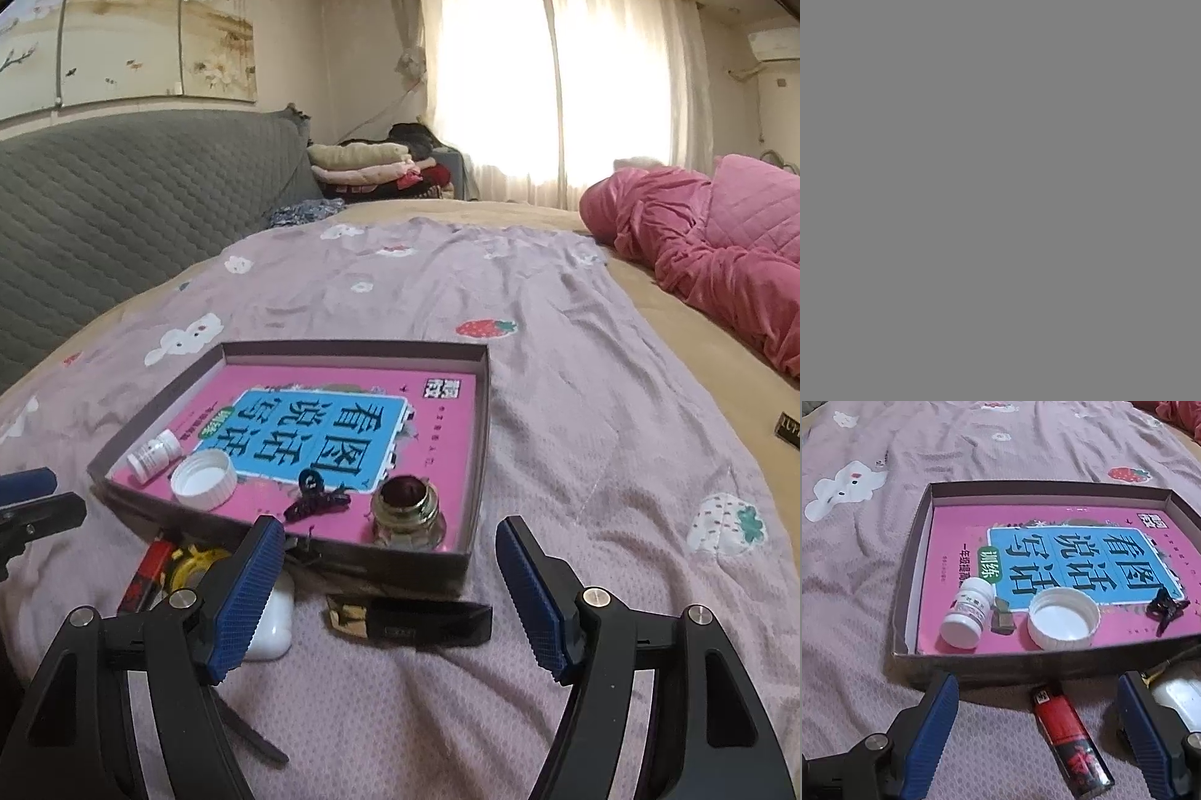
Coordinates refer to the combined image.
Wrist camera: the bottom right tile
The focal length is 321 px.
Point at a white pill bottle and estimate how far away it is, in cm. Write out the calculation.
Pixel: (966, 612)
Opposite edges: (952, 605), (988, 623)
Apparent span = sqrt((988 - 952)**2 + (623 - 605)**2) = 40 px
True span ~ 2.6 cm
Distance from the camera = focal length * true span / apparent span = 321 * 2.6 / 40 = 20.9 cm
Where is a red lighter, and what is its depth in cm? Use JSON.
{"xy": [1072, 745], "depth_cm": 17.1}
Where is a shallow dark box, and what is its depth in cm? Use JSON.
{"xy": [1080, 659], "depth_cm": 18.8}
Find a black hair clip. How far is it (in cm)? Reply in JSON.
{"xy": [1168, 606], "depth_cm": 24.1}
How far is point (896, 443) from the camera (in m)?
0.460
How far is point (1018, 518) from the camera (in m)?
0.332
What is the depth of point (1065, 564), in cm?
28.3
